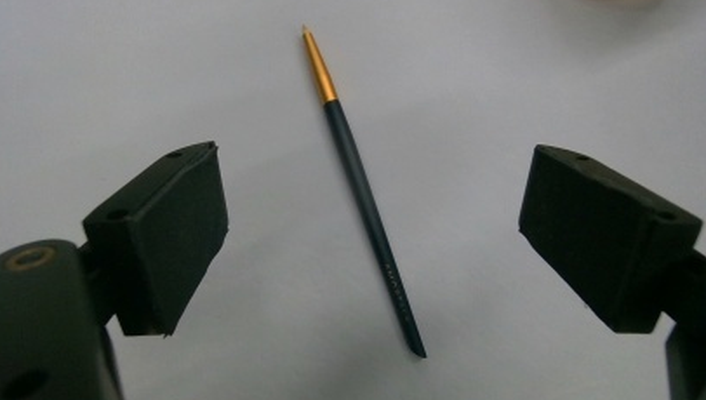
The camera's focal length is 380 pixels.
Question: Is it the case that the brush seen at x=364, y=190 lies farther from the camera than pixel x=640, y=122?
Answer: no

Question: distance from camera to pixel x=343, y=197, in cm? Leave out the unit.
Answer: 15.9

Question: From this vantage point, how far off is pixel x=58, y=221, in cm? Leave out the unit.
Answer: 14.2

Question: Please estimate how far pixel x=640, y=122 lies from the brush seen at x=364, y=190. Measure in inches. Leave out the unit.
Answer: 5.7

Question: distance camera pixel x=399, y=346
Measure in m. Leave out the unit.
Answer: 0.148

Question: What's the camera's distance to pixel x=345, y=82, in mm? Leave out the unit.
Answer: 171

